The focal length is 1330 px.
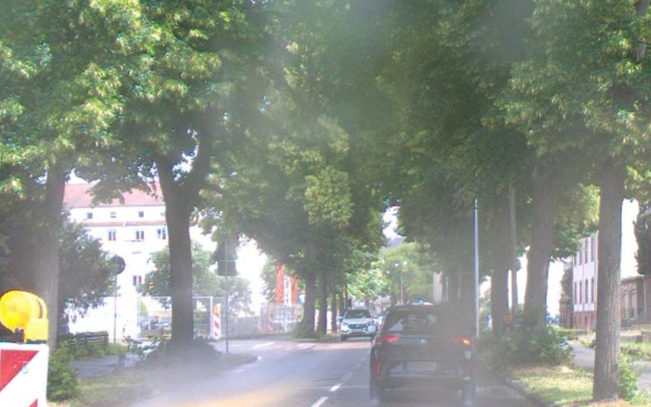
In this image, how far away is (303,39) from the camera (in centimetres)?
3642

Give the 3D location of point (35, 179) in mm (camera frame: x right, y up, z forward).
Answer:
(-4140, 305, 19645)

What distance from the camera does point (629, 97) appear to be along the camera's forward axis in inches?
756

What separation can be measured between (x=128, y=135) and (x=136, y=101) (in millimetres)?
709

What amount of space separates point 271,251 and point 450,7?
44.2 meters

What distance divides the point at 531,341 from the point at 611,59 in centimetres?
1142

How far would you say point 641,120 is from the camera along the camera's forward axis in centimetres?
1839

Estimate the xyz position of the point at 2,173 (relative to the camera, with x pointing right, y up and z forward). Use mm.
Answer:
(-4482, 370, 19087)

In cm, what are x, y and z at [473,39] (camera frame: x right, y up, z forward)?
(289, 306, 2605)

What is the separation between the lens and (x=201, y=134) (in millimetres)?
32384

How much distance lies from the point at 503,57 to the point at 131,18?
9562 millimetres

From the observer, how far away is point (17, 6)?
63.9 ft

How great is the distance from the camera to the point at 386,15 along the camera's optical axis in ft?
100

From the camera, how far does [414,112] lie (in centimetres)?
3831

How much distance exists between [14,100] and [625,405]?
9136mm

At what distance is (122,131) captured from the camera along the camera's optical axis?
19.9 meters

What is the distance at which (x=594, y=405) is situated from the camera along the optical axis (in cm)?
1780

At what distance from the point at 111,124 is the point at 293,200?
1936 inches
